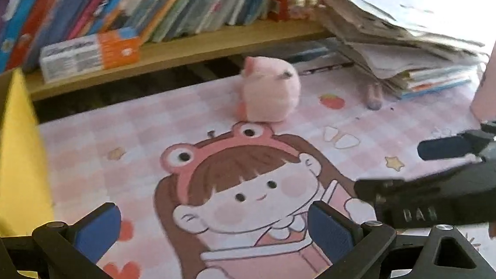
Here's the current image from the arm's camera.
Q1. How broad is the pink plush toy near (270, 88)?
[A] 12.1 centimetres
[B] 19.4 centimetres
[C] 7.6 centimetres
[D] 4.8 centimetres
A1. [C]

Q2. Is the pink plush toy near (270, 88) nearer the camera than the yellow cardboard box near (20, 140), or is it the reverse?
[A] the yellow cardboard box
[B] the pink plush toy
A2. [A]

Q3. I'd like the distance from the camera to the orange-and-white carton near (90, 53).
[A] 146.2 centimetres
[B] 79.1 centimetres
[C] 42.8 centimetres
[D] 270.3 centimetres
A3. [C]

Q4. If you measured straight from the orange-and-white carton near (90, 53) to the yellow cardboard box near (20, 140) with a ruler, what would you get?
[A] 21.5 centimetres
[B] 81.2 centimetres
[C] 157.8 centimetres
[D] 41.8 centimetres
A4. [A]

